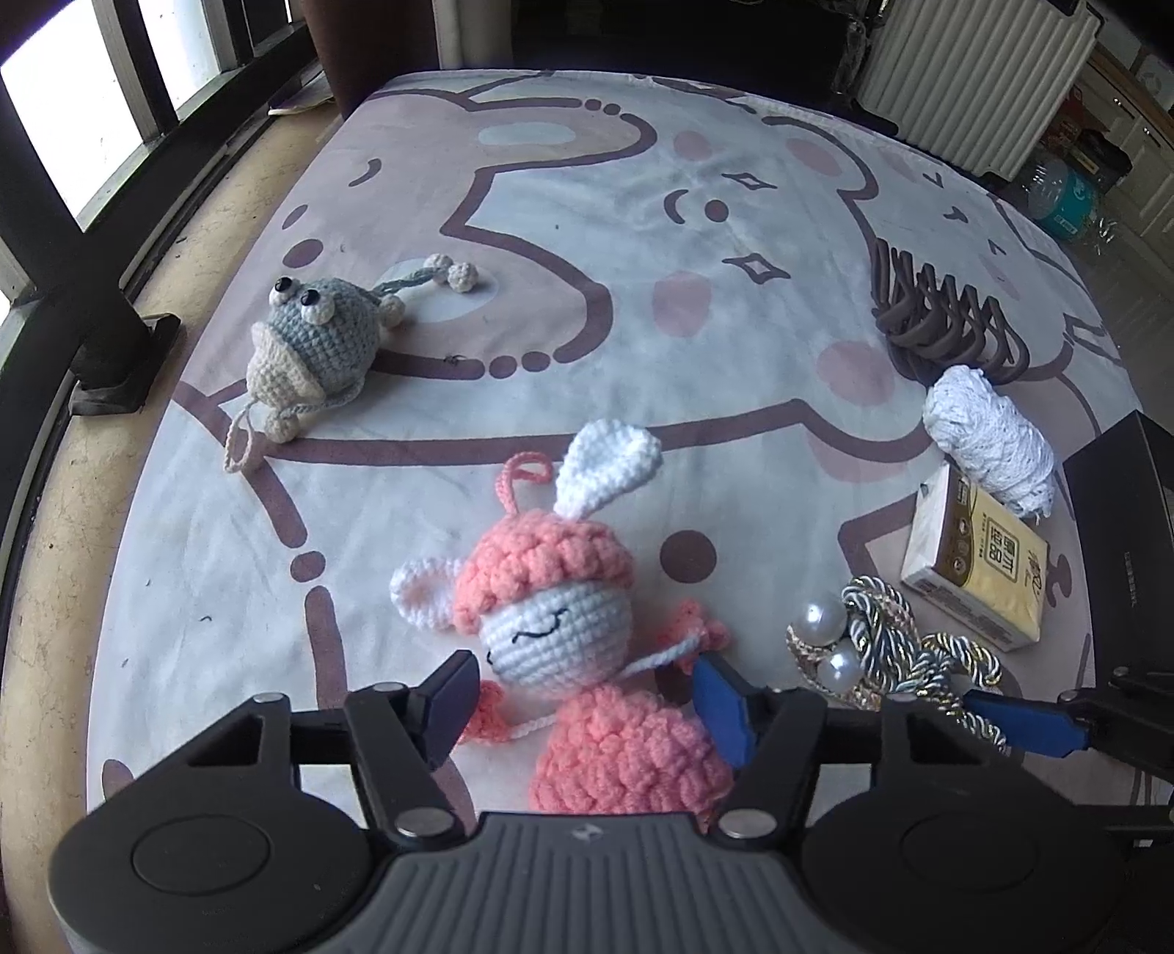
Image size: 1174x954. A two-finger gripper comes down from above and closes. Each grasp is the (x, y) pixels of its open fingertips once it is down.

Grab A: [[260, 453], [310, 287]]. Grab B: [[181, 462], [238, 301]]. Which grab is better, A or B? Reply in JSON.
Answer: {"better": "A", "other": "misses"}

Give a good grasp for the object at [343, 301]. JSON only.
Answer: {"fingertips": [[241, 380], [371, 379]]}

